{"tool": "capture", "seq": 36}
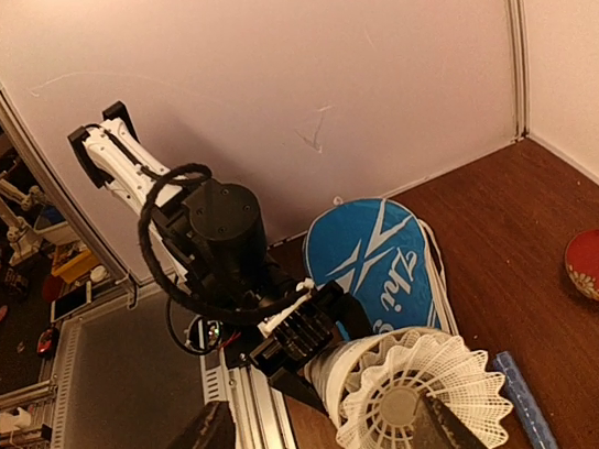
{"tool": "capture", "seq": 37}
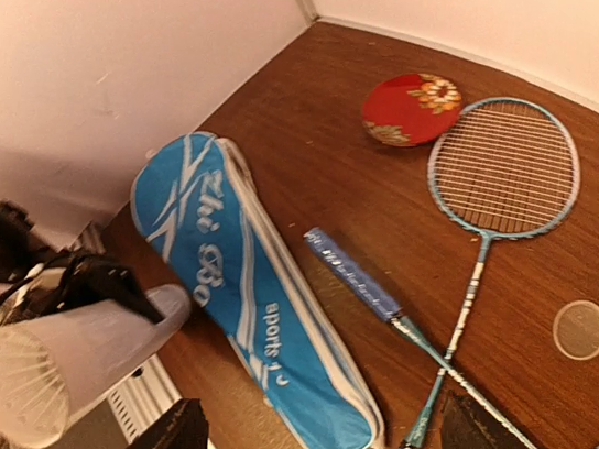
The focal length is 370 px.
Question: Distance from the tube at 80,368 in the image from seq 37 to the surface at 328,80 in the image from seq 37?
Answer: Close to 0.63 meters.

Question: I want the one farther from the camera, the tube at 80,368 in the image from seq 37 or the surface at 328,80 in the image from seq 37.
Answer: Looks like the surface at 328,80 in the image from seq 37.

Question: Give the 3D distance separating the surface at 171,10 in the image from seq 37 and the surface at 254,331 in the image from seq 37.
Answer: ~0.63 meters

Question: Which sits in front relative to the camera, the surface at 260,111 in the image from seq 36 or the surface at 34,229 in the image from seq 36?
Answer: Pretty sure it's the surface at 260,111 in the image from seq 36.

